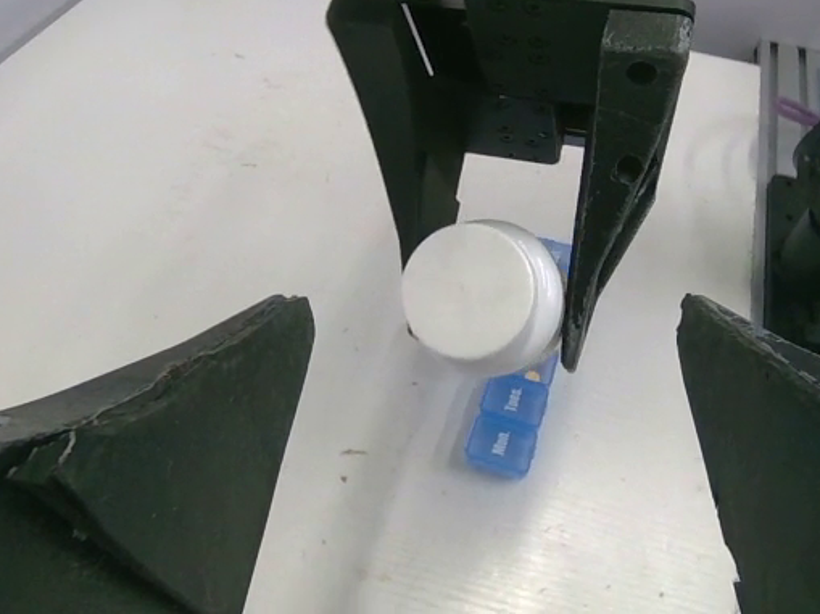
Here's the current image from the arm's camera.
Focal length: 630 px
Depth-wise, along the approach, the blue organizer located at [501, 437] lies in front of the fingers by 6.3 centimeters.
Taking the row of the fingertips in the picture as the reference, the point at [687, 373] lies below it.
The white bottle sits 17.8 centimeters from the camera.
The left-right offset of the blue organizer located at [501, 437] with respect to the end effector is 0.6 centimeters to the right.
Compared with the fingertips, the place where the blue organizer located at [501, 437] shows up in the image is lower.
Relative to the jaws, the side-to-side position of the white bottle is 0.2 centimeters to the left.
